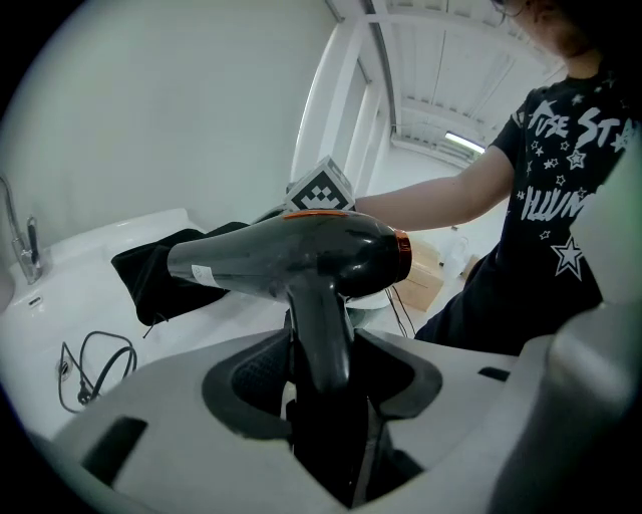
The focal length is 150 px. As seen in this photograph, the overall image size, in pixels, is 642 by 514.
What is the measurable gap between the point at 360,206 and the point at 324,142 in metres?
1.029

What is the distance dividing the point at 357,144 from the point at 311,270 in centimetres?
223.4

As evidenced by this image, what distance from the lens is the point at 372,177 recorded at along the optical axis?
102.72 inches

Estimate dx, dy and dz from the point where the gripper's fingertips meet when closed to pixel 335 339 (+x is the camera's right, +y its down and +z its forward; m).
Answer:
(0.002, 0.002, -0.018)

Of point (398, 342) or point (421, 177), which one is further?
point (421, 177)

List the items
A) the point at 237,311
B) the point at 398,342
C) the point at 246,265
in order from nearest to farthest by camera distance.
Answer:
the point at 398,342, the point at 246,265, the point at 237,311

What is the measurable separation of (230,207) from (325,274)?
839 mm

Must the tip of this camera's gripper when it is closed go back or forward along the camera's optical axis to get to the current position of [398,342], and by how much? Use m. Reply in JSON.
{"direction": "back", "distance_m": 0.029}

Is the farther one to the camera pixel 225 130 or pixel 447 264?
pixel 447 264

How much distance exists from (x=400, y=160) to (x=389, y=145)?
18.90 inches

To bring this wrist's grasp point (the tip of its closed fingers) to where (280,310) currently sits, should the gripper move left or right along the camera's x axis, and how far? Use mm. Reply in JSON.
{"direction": "left", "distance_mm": 77}

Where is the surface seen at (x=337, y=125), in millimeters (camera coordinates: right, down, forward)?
(131, -1040, 987)

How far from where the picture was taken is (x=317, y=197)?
17.8cm

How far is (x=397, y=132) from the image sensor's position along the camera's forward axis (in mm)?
2851

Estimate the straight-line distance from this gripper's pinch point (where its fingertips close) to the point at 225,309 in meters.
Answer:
0.187

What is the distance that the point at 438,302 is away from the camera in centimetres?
169.4

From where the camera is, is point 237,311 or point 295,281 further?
point 237,311

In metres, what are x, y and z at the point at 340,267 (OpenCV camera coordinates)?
(0.013, 0.008, 0.103)

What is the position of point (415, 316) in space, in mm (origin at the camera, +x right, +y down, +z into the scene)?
(1015, 650, 1410)

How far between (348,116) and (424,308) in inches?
93.11

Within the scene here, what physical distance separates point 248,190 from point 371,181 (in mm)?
2532

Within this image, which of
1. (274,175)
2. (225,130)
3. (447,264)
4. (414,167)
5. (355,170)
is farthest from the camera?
(414,167)

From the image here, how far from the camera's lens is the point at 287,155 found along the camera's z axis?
0.926 metres

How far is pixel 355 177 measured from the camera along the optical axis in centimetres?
185.5

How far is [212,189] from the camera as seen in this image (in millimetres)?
593

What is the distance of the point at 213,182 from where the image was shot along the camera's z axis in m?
0.581

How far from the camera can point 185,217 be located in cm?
40.2
